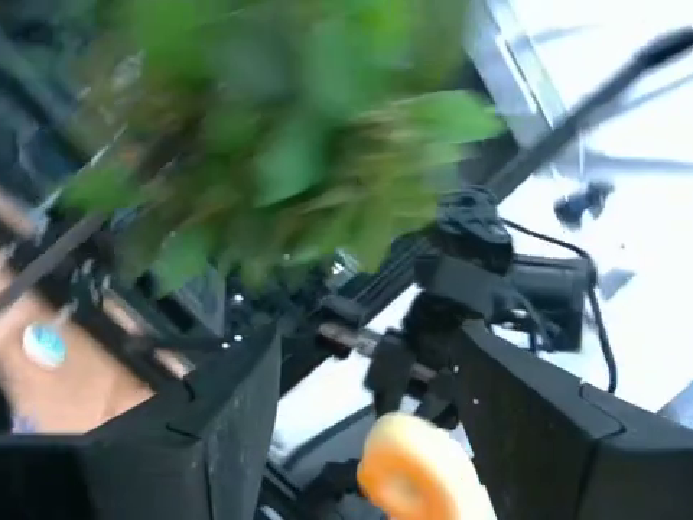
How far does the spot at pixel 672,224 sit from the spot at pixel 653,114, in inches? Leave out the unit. 21.5
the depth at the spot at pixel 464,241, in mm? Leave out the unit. 430
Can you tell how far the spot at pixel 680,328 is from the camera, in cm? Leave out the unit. 222.9
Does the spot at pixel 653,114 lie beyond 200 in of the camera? No
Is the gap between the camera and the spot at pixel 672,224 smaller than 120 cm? No
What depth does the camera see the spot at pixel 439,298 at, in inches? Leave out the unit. 13.4
